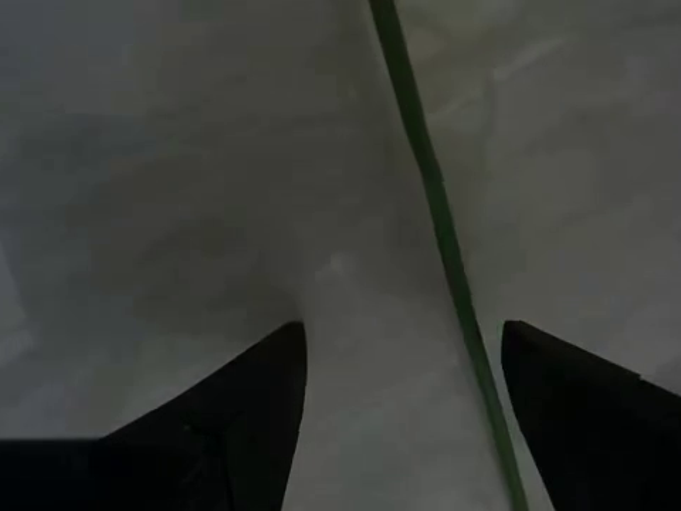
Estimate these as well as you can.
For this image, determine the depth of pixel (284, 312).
10.9cm.
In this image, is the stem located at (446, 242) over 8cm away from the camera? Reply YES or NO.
YES.
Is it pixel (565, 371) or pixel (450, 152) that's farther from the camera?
Pixel (450, 152).
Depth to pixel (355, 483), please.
13.4cm.
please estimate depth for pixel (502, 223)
11.2cm.
